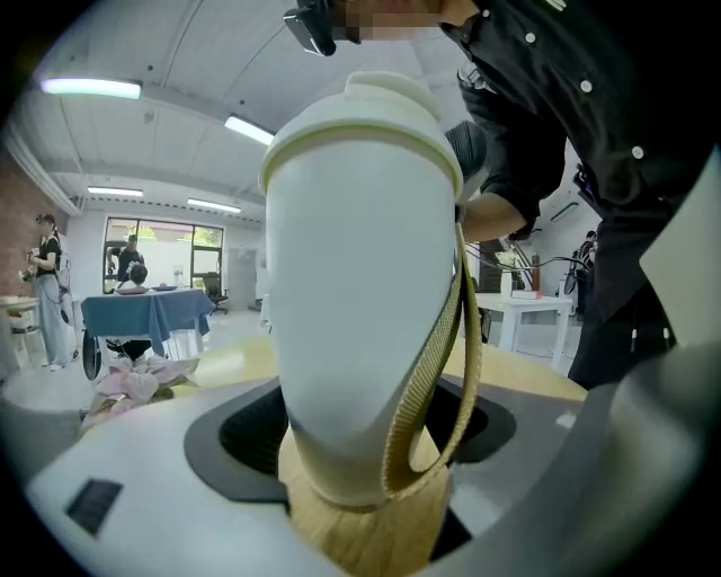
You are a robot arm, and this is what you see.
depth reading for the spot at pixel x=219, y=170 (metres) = 2.2
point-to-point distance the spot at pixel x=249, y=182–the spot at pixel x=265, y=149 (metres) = 1.1
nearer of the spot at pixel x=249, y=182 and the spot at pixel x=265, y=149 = spot at pixel x=265, y=149
